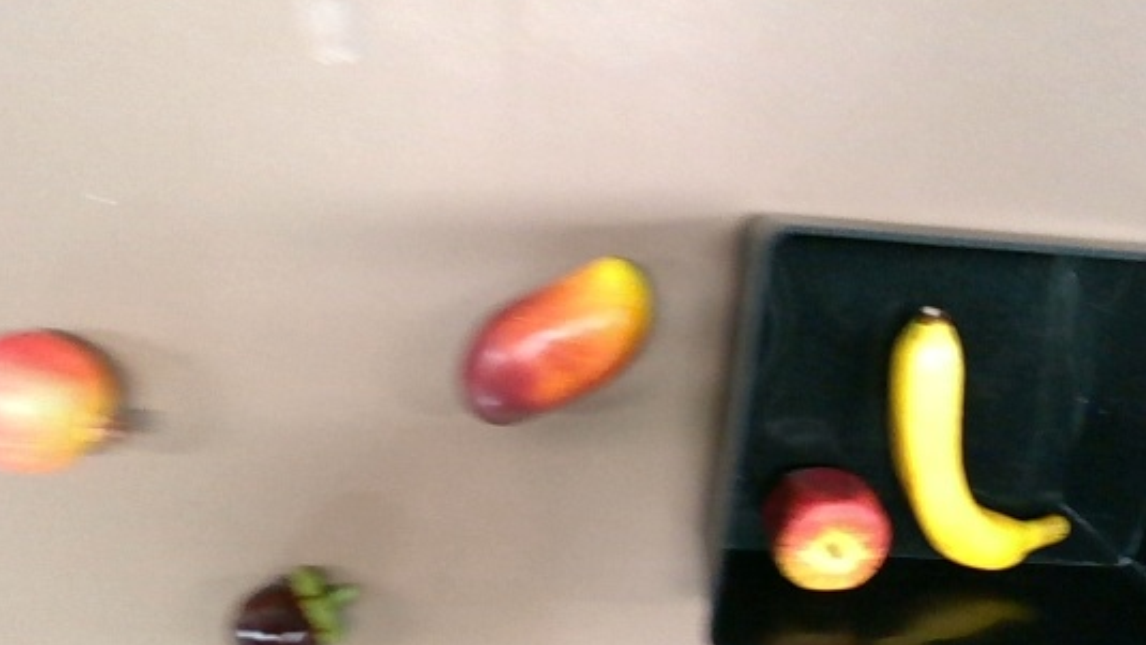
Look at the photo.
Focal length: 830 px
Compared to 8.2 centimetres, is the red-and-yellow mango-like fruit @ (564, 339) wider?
No.
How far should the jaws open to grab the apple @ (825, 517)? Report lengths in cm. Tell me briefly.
Side to side, the width of the apple @ (825, 517) is about 6.8 centimetres.
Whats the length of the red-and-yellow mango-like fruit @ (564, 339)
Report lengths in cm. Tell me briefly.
The overall length of the red-and-yellow mango-like fruit @ (564, 339) works out to 11.5 centimetres.
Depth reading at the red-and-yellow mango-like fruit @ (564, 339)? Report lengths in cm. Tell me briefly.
The red-and-yellow mango-like fruit @ (564, 339) is at a depth of 44.0 centimetres.
